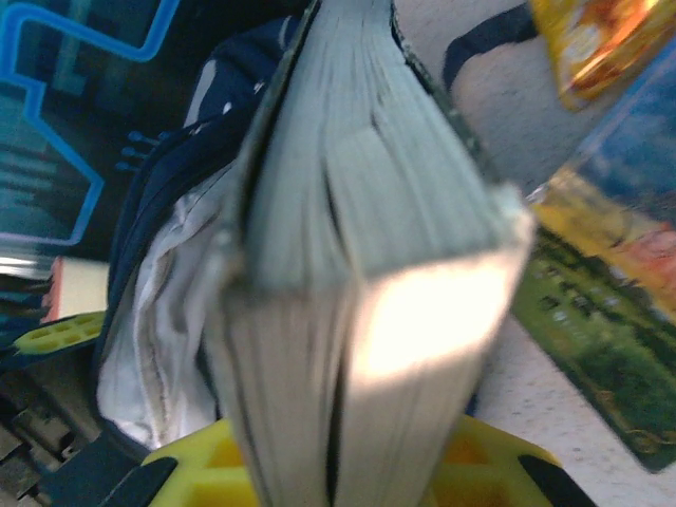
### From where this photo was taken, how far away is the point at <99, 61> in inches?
20.6

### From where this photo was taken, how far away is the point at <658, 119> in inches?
8.4

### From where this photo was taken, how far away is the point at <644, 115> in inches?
8.6

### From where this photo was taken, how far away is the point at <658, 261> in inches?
8.0

